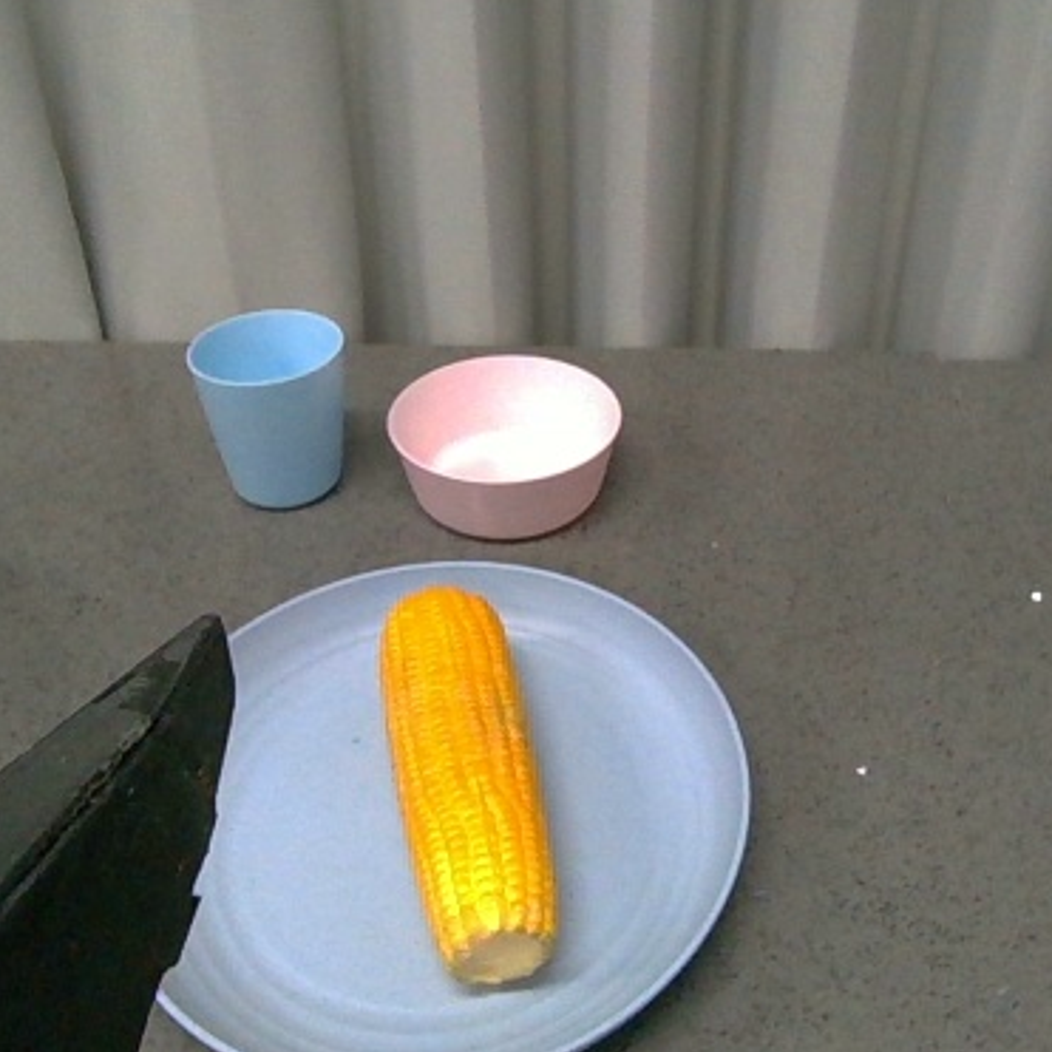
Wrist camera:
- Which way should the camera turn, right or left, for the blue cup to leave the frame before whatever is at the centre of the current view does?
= right
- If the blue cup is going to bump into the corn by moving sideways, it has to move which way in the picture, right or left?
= right
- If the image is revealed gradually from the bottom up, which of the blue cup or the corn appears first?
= the corn
